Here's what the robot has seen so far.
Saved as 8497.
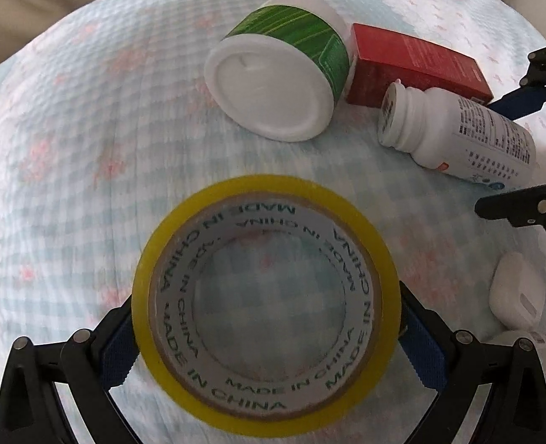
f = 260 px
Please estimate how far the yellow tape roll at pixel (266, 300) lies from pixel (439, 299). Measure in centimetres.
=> about 8.7 centimeters
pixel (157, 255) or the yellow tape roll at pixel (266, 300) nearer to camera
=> pixel (157, 255)
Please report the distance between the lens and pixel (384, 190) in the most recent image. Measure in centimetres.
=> about 12.4 centimeters
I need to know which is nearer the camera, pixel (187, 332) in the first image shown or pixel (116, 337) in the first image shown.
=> pixel (116, 337) in the first image shown
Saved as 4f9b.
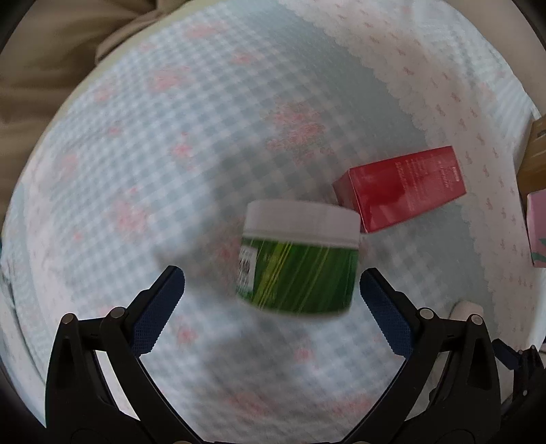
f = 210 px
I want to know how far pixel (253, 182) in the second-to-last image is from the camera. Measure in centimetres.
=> about 9.8 centimeters
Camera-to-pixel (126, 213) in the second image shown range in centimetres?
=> about 13.5 centimeters
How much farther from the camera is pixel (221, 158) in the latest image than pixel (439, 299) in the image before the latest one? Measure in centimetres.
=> 2.8 centimeters
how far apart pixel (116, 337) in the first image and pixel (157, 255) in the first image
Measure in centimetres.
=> about 3.5 centimeters
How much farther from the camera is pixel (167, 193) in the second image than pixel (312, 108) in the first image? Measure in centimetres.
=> 2.1 centimeters
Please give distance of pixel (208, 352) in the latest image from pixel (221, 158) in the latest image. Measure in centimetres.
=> about 13.2 centimeters
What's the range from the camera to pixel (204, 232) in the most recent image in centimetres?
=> about 12.8 centimeters
